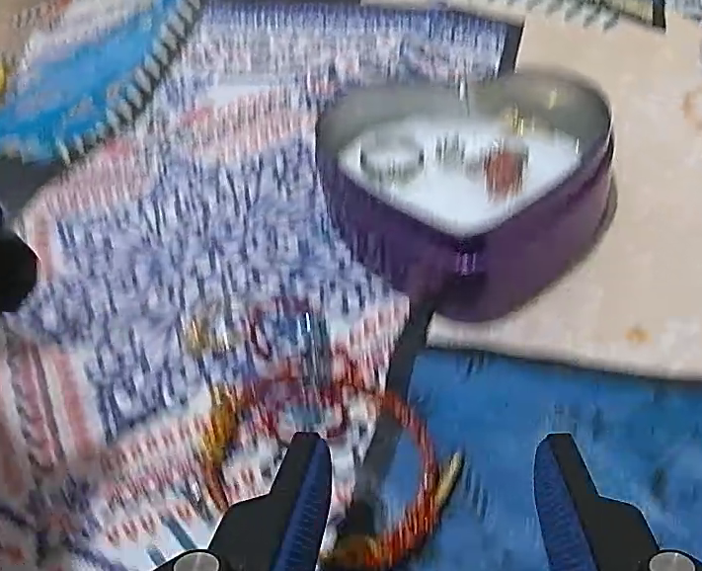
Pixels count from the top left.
Which sits closer to the camera, pixel 519,418 or pixel 461,200, in this frame?
pixel 519,418

Pixel 383,549 and pixel 672,351: distance? Round it. Say it as you would aloud.
four inches

Find the distance between pixel 383,549 and the camera. Round it. Say it as you would aloud.
five inches

Farther one, pixel 48,273 or pixel 630,345?
pixel 48,273

Please report the distance between the lens and pixel 62,292. Round it. Say it as you would aloud.
eight inches

